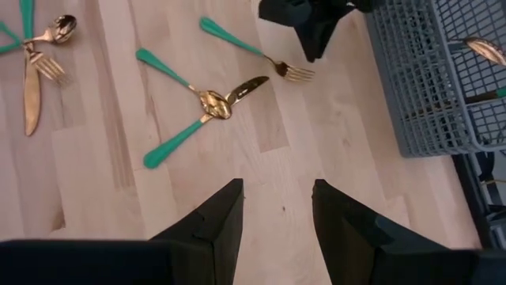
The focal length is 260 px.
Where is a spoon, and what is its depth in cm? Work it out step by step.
Position in the image: (58, 32)
Edges: (47, 26), (59, 42)
Size in pixels = sqrt((59 - 47)^2 + (42 - 26)^2) = 20 px
Real size ≈ 2.9 cm
Depth = focal length * real size / size in pixels = 260 * 2.9 / 20 = 37.7 cm
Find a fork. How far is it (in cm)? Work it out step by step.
Position in the image: (294, 74)
Edges: (200, 24), (309, 80)
Size in pixels = sqrt((309 - 200)^2 + (80 - 24)^2) = 123 px
Real size ≈ 20.1 cm
Depth = focal length * real size / size in pixels = 260 * 20.1 / 123 = 42.5 cm
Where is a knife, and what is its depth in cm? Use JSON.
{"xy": [156, 155], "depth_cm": 36.7}
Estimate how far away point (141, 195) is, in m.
0.357
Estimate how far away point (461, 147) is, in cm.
33.7
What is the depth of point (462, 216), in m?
0.449
